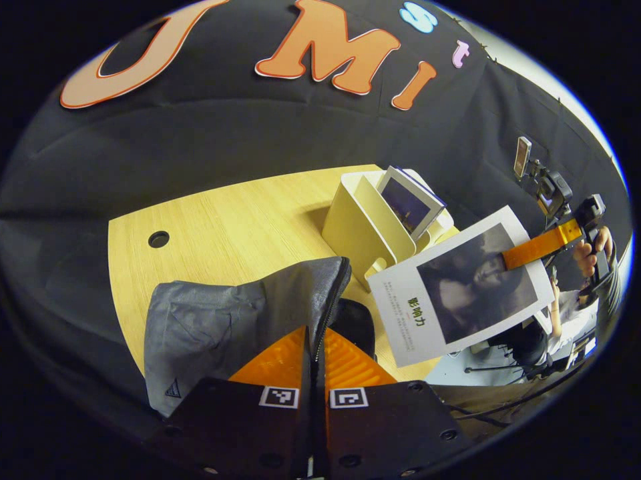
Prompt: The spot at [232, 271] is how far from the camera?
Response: Around 41cm.

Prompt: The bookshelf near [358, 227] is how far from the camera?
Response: Around 44cm.

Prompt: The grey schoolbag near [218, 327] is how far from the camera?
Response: Around 30cm.

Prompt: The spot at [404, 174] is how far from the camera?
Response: Around 45cm.

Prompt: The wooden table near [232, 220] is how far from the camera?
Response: Around 51cm.

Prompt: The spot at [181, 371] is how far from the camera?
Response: Around 21cm.

